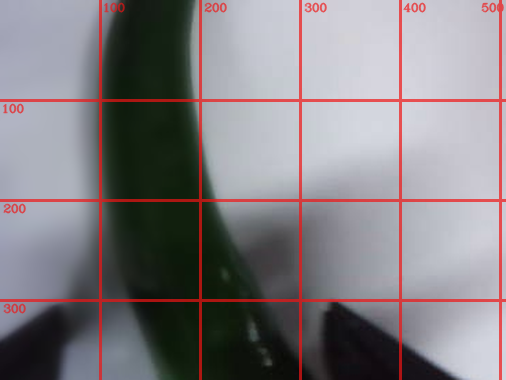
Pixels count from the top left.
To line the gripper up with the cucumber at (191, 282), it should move 0.0 cm left and 1.5 cm up.
